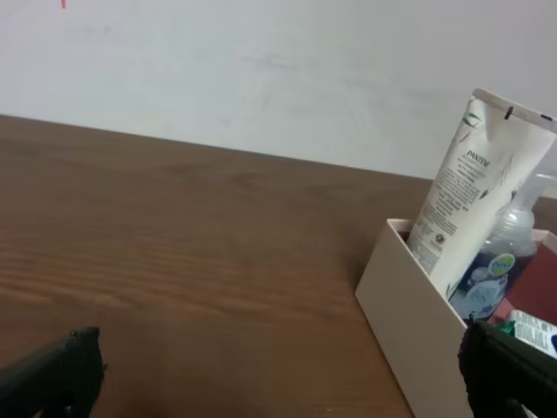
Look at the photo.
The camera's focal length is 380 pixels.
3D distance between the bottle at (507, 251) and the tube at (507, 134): 12 centimeters.
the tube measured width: 5 centimeters.
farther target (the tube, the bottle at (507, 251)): The bottle.
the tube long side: 13 centimeters.
